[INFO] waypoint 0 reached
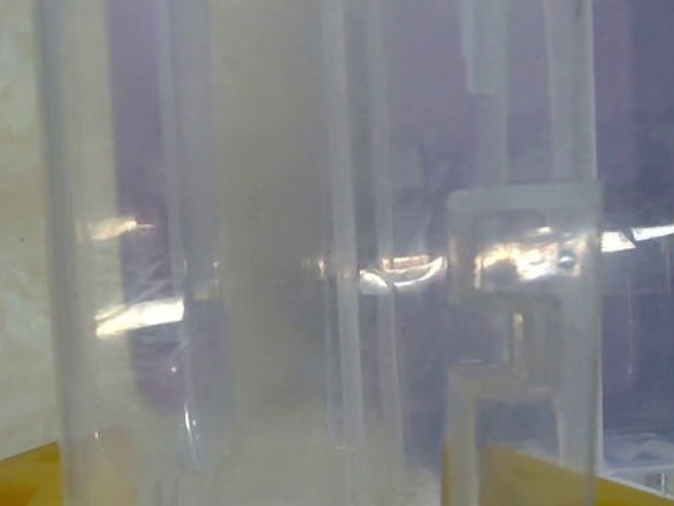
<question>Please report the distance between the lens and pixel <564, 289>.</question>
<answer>Roughly 28.3 centimeters</answer>
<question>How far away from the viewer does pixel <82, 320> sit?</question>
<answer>Roughly 25.5 centimeters</answer>
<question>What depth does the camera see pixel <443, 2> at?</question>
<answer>Roughly 27.3 centimeters</answer>
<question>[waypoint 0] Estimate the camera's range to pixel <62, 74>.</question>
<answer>Roughly 25.6 centimeters</answer>
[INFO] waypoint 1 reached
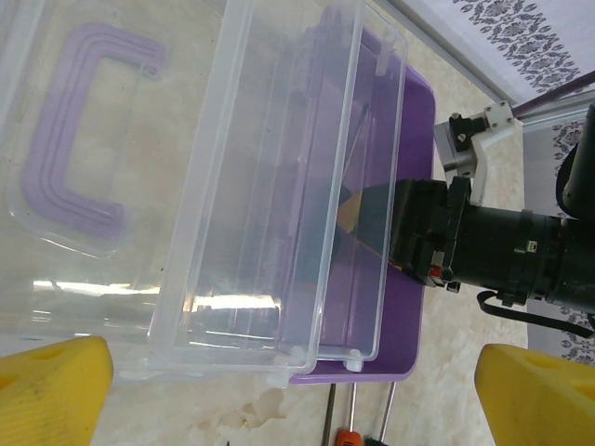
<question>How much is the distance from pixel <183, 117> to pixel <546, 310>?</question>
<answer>Roughly 74.2 centimeters</answer>
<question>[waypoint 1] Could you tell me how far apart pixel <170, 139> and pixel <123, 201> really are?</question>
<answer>Roughly 5.4 centimeters</answer>
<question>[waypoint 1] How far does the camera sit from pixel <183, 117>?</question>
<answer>Roughly 26.0 centimeters</answer>
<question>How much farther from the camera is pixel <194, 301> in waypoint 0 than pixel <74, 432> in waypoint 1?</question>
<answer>18.1 centimeters</answer>
